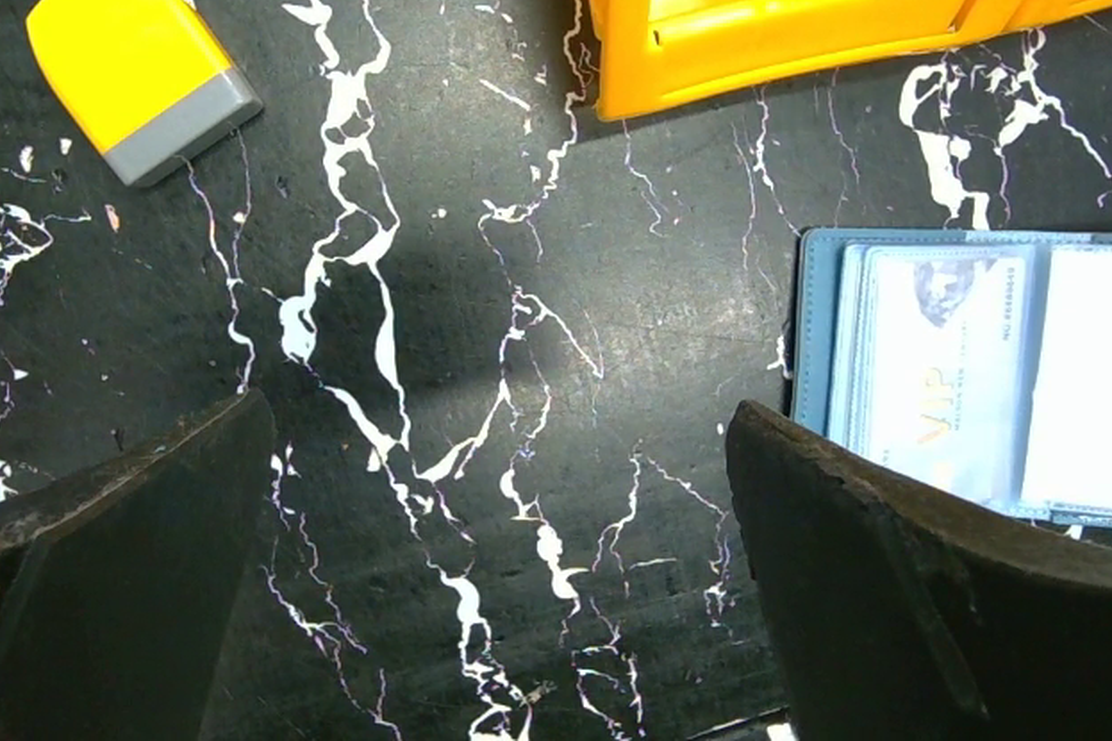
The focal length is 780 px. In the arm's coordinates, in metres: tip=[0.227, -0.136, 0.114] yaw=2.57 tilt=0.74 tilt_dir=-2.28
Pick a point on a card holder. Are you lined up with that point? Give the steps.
Card holder: pixel (1084, 418)
Spot straight below the gripper: (459, 331)
Error right in the picture ~ 0.212 m
Error up in the picture ~ -0.032 m
Picture right, in the arm's axes = (cos(yaw), sin(yaw)) = (cos(2.57), sin(2.57)) = (-0.841, 0.541)
Picture up, in the arm's axes = (-sin(yaw), cos(yaw)) = (-0.541, -0.841)
Move = error right * picture right + error up * picture up = 0.212 * (-0.841, 0.541) + (-0.032) * (-0.541, -0.841) = (-0.161, 0.142) m
New position = tip + move = (0.227, -0.136) + (-0.161, 0.142) = (0.066, 0.006) m
Length of the move = sqrt((-0.161)**2 + 0.142**2) = 0.215 m
Lined up (within 0.02 m)? 0.215 >= 0.02, so no
